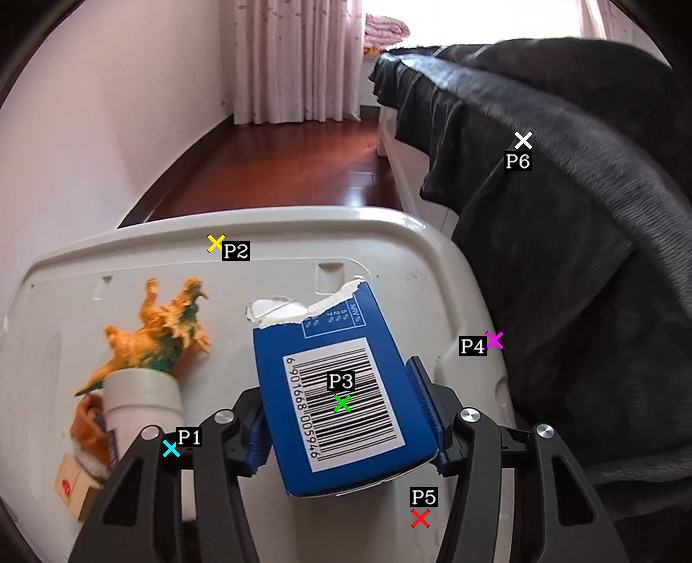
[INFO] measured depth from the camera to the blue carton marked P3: 0.08 metres.
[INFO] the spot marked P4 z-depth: 0.15 metres.
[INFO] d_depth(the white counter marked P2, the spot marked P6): 0.07 metres.
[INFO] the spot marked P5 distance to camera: 0.10 metres.
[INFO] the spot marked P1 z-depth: 0.06 metres.
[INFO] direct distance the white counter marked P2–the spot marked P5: 0.24 metres.
